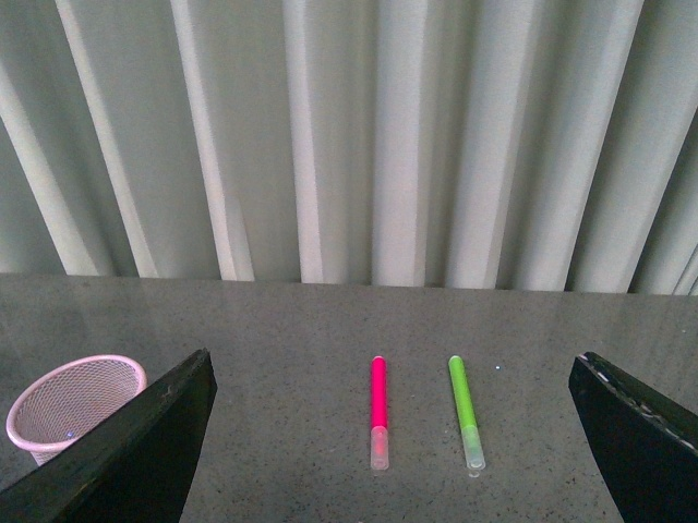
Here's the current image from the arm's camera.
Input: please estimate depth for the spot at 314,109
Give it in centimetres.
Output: about 52.5 cm
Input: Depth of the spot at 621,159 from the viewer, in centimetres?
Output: about 54.7 cm
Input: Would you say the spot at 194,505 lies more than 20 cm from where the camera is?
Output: yes
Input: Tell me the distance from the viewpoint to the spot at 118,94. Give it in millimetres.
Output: about 530 mm
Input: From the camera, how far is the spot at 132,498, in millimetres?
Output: about 70 mm
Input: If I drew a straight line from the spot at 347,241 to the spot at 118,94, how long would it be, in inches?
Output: about 13.9 in
